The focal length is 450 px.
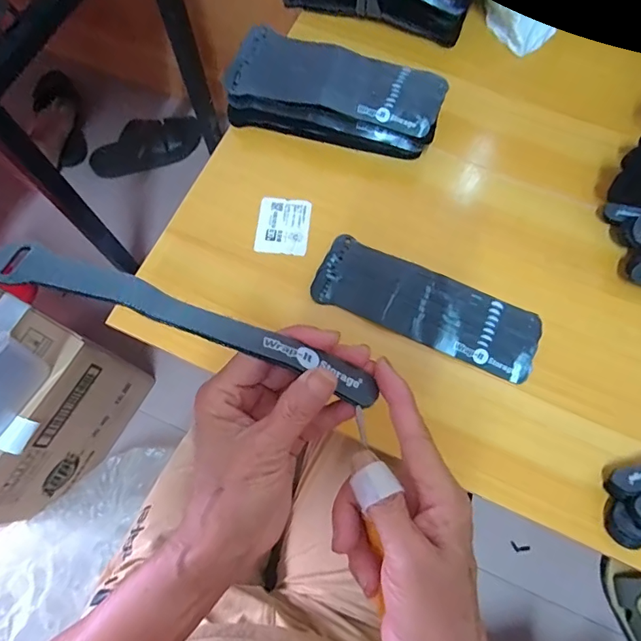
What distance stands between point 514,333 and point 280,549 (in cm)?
33.5

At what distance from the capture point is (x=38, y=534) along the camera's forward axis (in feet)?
2.356

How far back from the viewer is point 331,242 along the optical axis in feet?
1.402

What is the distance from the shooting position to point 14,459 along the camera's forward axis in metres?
0.608

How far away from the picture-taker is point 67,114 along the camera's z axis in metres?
1.050

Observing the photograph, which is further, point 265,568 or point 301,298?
point 265,568

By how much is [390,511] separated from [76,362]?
0.557m

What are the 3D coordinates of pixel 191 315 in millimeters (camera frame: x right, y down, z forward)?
(-63, -2, 222)

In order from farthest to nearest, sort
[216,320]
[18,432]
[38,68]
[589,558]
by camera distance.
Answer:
[38,68] > [589,558] > [18,432] > [216,320]

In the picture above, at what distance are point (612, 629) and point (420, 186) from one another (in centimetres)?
80.1

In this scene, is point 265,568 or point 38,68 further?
point 38,68

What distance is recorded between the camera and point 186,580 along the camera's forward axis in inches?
8.91

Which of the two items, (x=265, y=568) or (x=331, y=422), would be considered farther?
(x=265, y=568)

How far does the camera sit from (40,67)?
998mm

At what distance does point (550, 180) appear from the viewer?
0.466 meters

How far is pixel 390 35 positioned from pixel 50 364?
0.593m

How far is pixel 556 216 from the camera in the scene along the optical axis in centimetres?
46.0

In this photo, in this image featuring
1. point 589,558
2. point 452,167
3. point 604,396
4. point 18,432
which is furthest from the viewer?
point 589,558

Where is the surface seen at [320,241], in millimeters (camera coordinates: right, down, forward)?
(0, -74, 428)

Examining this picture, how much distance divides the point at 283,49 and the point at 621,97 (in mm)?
365

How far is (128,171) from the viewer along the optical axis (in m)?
1.077

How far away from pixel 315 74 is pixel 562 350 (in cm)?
35.1

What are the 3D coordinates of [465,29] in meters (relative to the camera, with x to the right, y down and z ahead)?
(0.168, -0.336, 0.526)
